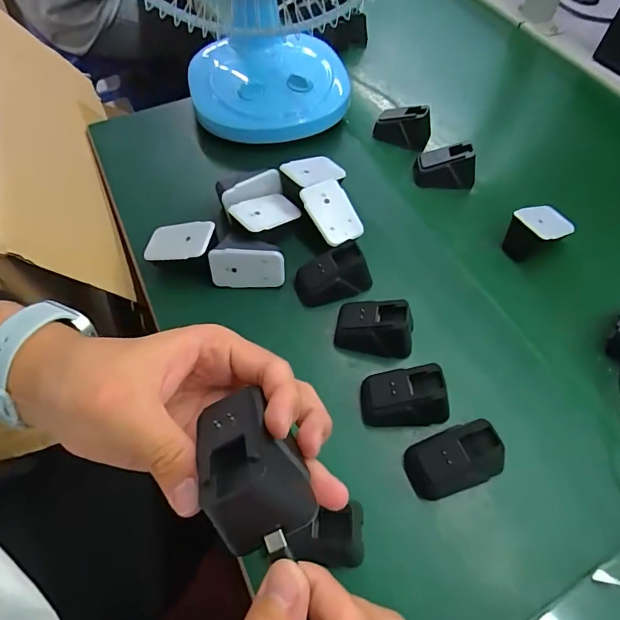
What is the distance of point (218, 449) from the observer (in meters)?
0.190

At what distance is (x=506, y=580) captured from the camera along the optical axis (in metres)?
0.309

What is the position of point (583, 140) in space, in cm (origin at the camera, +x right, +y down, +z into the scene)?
(49.0, -30.3, 79.7)

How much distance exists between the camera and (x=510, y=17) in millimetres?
761

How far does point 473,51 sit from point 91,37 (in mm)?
980

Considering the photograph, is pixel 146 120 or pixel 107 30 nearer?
pixel 146 120

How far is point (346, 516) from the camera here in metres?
0.296

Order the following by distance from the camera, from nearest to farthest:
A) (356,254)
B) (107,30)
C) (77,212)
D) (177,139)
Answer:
(356,254)
(77,212)
(177,139)
(107,30)

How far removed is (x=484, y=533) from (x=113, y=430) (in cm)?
27.4

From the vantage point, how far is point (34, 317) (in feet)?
0.836

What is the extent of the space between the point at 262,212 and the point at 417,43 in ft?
2.108

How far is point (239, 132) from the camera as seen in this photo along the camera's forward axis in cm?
52.5

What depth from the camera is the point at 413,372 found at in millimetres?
354

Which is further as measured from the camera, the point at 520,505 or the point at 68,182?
the point at 68,182

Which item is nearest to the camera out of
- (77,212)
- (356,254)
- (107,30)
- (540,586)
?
(540,586)

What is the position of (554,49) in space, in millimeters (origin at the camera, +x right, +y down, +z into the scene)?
(396, -422, 723)

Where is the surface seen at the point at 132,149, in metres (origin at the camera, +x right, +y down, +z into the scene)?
(-0.231, -0.209, 0.580)

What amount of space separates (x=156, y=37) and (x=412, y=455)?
1227 millimetres

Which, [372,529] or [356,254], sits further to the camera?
[356,254]

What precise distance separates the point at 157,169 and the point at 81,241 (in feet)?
0.530

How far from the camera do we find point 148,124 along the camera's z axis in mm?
586

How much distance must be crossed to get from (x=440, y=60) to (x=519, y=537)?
2.817 feet

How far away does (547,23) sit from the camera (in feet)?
2.318
